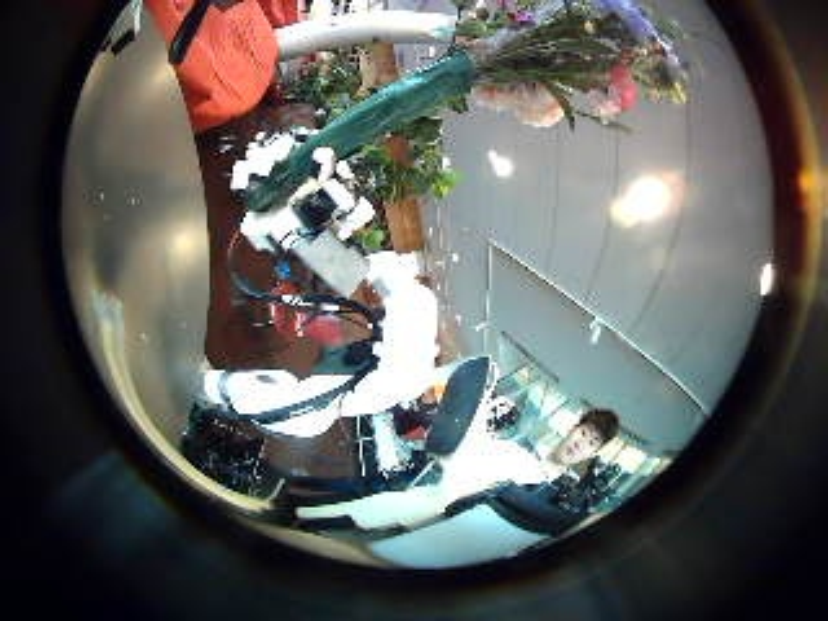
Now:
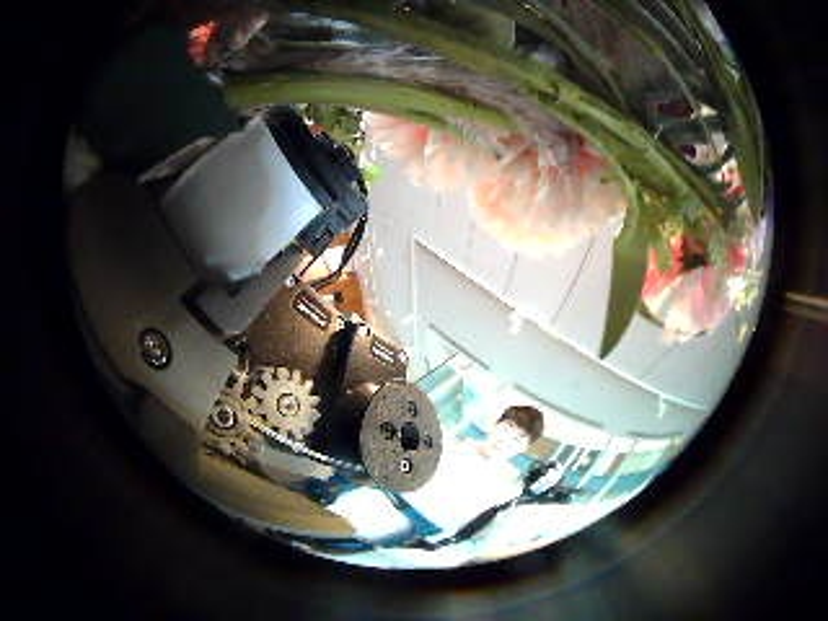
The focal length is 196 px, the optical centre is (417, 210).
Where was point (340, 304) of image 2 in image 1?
hidden
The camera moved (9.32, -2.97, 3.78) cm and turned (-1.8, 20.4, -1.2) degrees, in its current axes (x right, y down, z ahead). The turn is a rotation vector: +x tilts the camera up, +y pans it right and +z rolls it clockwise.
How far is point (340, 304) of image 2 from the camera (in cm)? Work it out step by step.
In image 1: hidden, so can't triangulate
Estimated depth ≈ 575.0 cm
